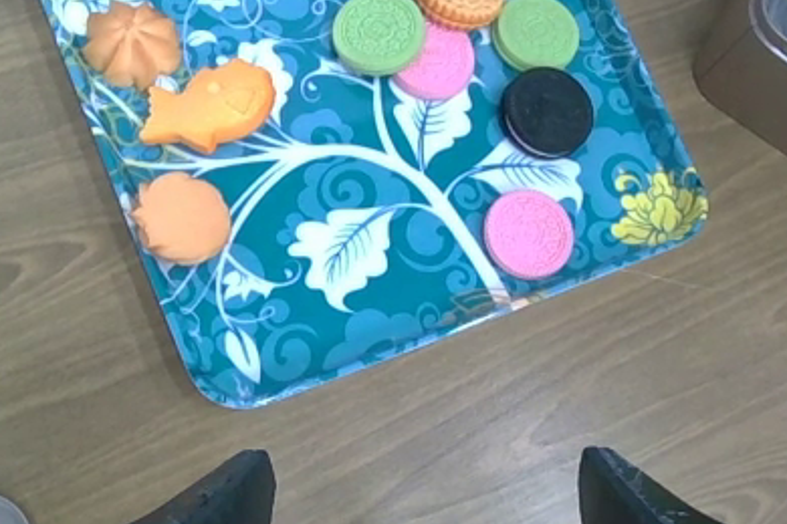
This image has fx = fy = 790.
If the green cookie at x=378, y=31 and the pink cookie at x=527, y=226 got mixed up and traded places, where would the green cookie at x=378, y=31 sit relative to the pink cookie at x=527, y=226 afterward, left or right?
=> right
Which horizontal direction in the camera image points from the green cookie at x=378, y=31 toward the pink cookie at x=527, y=226: left or right?
=> right
